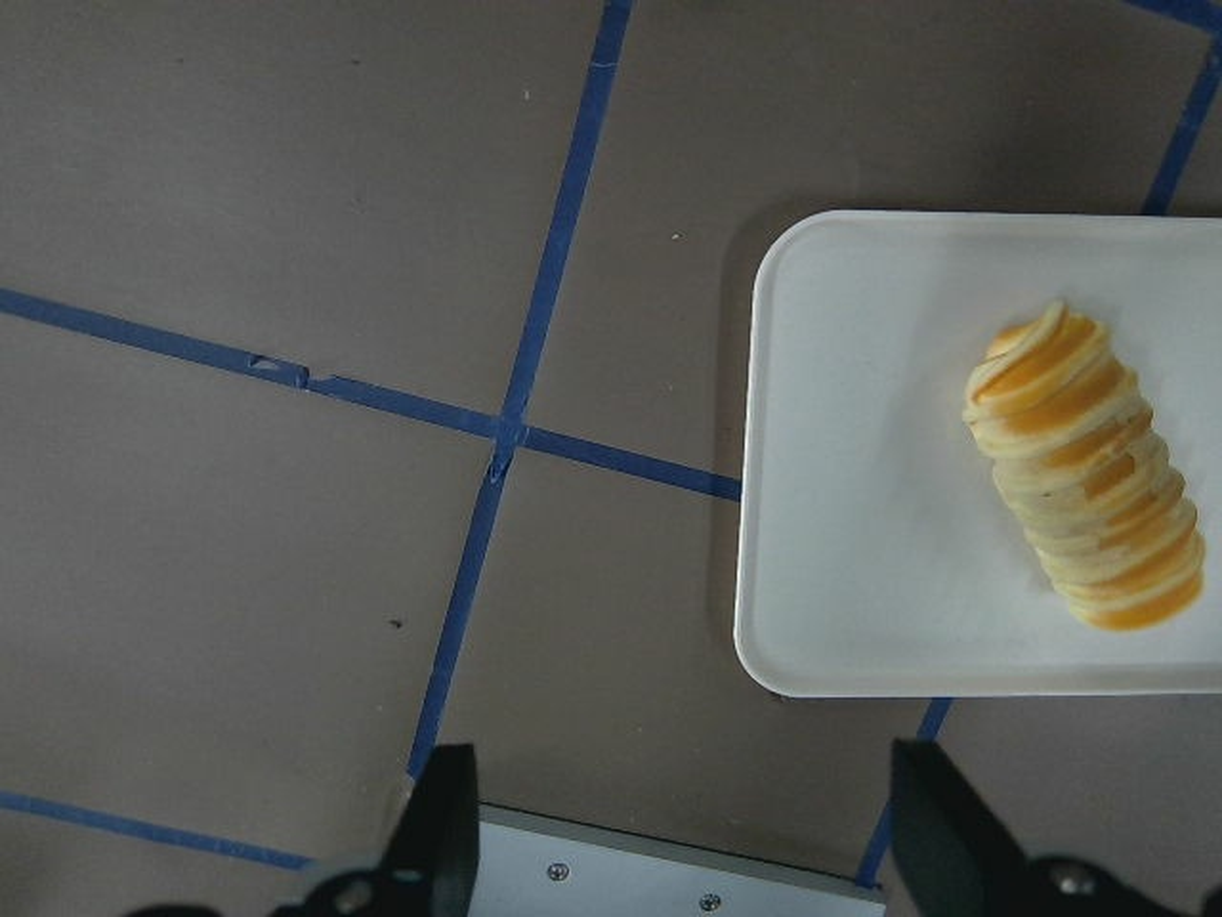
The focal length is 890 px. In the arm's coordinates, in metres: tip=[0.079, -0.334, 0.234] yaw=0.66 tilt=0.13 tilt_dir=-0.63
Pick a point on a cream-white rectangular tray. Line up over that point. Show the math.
Cream-white rectangular tray: pixel (892, 581)
Going straight down, the gripper lands at: (623, 466)
Error right in the image ≈ 0.123 m
Error up in the image ≈ -0.059 m
Image right, in the arm's axes = (cos(yaw), sin(yaw)) = (cos(0.66), sin(0.66)) = (0.790, 0.613)
Image up, in the arm's axes = (-sin(yaw), cos(yaw)) = (-0.613, 0.790)
Move = error right × image right + error up × image up = 0.123 × (0.790, 0.613) + (-0.059) × (-0.613, 0.790) = (0.133, 0.029) m
Target = tip + move = (0.079, -0.334) + (0.133, 0.029) = (0.212, -0.305) m
Length of the move = √(0.133² + 0.029²) = 0.136 m
Lined up already (within 0.02 m)? 0.136 ≥ 0.02, so no
